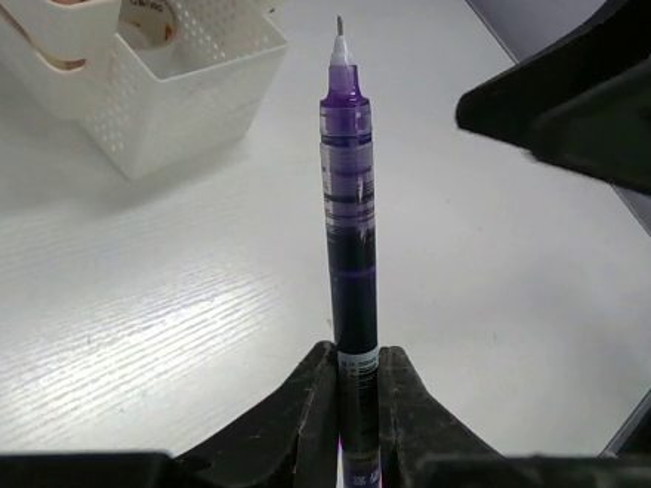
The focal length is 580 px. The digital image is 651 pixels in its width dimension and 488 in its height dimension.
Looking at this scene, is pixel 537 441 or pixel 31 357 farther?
pixel 537 441

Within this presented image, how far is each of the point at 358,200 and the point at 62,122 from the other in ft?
1.279

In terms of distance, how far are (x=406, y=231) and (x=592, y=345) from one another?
23.1cm

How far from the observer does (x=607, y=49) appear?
0.777ft

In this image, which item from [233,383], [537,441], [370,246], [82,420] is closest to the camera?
[370,246]

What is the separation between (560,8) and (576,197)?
0.949ft

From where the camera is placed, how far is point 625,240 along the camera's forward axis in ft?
2.288

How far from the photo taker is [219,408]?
0.371 m

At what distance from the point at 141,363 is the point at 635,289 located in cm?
55.9

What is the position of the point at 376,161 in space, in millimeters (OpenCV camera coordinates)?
(50, -78, 565)

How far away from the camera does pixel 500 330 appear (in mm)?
517

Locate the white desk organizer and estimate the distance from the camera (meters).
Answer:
[188, 113], 0.409 meters

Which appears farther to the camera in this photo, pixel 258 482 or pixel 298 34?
pixel 298 34

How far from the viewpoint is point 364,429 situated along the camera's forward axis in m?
0.126

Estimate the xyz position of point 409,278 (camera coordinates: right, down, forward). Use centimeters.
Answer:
(7.3, 3.1, 50.2)

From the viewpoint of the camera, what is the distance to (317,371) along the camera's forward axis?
118 millimetres

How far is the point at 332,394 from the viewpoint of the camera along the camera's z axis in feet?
0.392

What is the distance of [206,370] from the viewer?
381 mm
